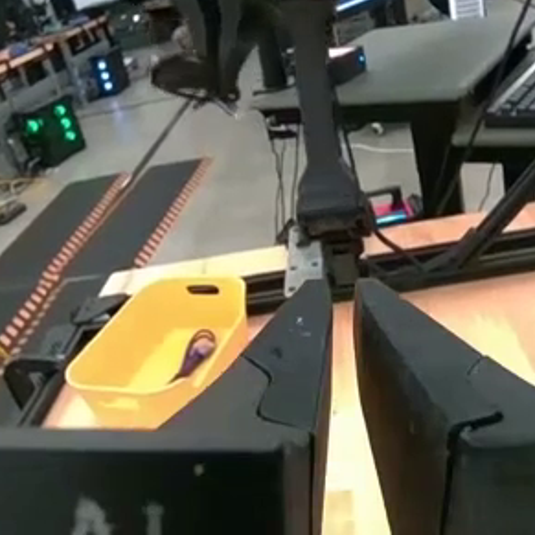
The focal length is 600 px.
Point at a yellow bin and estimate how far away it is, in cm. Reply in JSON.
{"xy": [124, 370], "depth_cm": 68.7}
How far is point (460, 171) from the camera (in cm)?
99.0
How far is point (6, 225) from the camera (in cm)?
364.3
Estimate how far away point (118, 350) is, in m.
0.68
